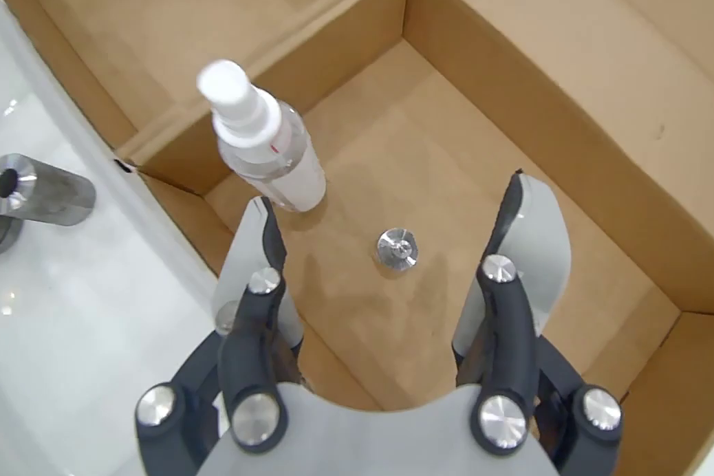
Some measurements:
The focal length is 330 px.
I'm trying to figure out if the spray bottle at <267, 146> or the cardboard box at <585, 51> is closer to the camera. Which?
Weighing the spray bottle at <267, 146> against the cardboard box at <585, 51> for camera distance, the nearer is the spray bottle.
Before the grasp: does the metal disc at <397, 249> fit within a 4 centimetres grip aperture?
yes
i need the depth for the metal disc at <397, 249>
From where the picture was taken, the metal disc at <397, 249> is about 0.221 metres away.
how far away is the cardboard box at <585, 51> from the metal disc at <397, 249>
The 3D distance between the metal disc at <397, 249> and the cardboard box at <585, 51> comes to 0.190 metres.
